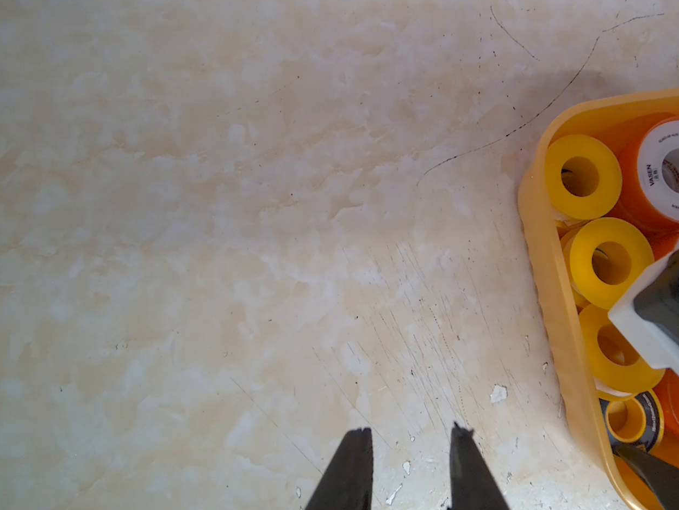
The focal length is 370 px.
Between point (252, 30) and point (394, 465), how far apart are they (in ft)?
1.091

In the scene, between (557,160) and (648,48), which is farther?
(648,48)

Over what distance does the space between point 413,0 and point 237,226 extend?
23.2cm

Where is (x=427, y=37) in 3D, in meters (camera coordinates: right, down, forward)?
(0.076, -0.173, 0.299)

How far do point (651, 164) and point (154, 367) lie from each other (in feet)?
1.192

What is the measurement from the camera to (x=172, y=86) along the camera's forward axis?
0.312m

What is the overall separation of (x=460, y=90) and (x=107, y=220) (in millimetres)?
286

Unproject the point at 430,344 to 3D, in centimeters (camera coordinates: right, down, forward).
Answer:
(6.8, 6.0, 25.9)

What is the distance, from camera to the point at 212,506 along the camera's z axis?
26.0 cm

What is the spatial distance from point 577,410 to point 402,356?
0.386ft

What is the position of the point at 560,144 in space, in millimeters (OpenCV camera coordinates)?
(151, -71, 226)

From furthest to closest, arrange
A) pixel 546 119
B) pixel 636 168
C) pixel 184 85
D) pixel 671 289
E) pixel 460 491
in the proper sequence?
pixel 184 85 > pixel 546 119 > pixel 636 168 > pixel 671 289 > pixel 460 491

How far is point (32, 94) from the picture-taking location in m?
0.322

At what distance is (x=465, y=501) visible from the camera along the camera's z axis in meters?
0.067

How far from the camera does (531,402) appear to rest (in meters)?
0.244

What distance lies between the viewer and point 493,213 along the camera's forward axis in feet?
0.880

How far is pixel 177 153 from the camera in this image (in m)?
0.303

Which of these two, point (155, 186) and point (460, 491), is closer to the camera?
point (460, 491)

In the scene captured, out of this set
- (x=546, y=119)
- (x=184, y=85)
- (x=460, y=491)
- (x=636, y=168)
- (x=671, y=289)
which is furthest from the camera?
(x=184, y=85)

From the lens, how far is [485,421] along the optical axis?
0.246 metres

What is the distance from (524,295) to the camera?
256 mm

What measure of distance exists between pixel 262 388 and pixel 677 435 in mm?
284
